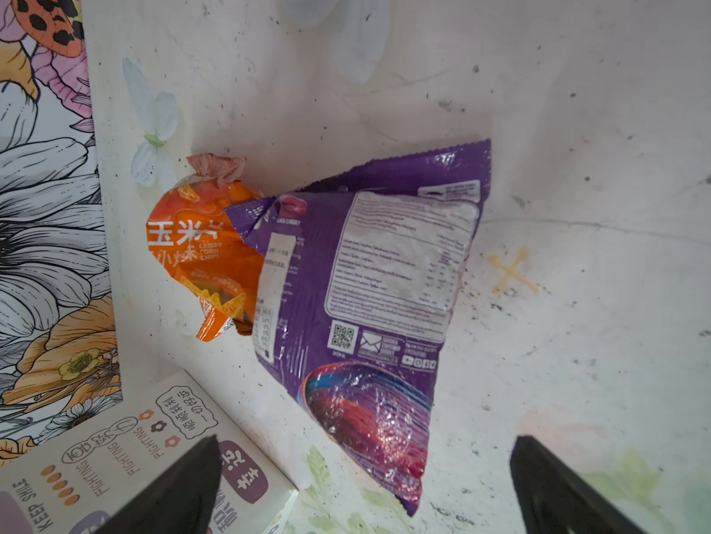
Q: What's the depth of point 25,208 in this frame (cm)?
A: around 37.0 cm
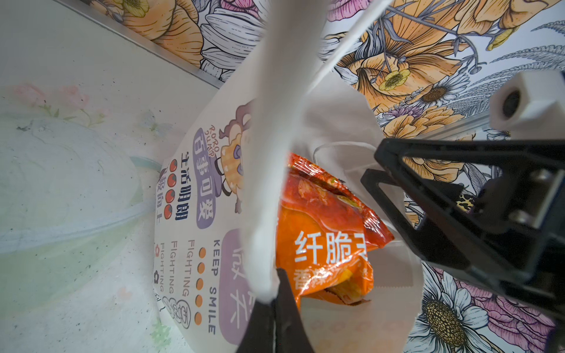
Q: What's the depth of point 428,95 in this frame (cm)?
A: around 52.0 cm
